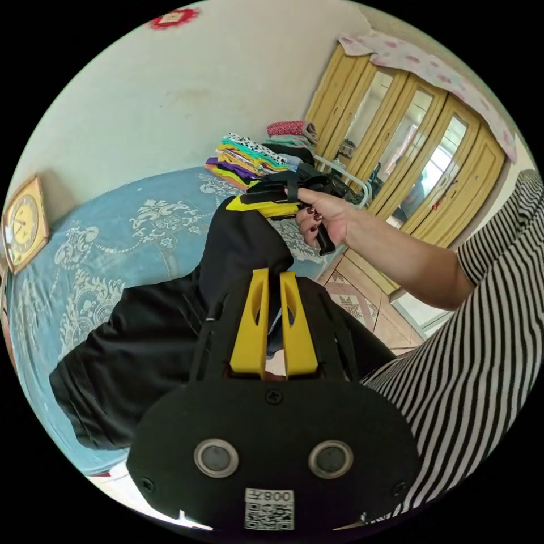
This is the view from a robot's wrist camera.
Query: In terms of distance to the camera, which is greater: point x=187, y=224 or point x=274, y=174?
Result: Point x=274, y=174
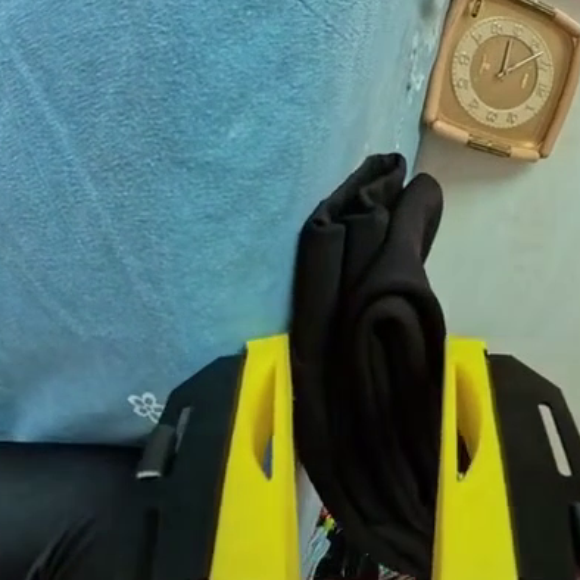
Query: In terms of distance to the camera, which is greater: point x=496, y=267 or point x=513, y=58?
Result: Point x=496, y=267
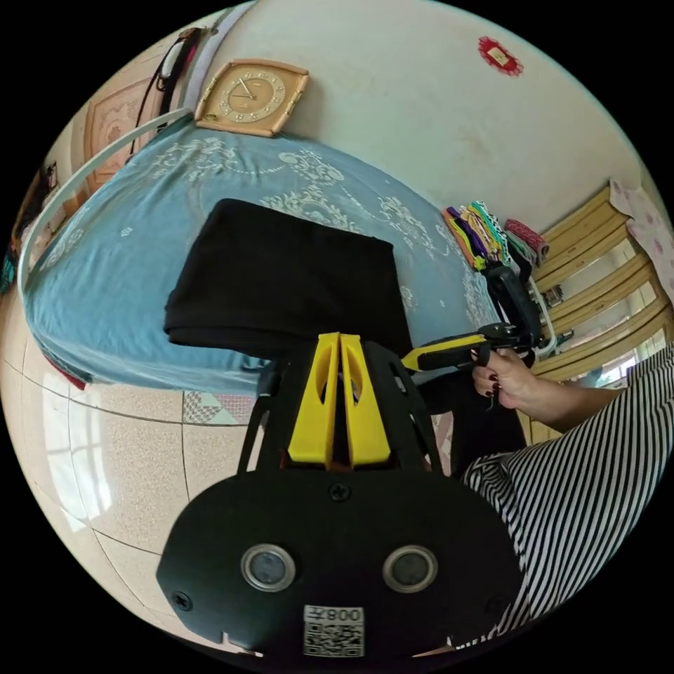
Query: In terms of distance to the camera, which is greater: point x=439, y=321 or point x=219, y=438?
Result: Point x=219, y=438
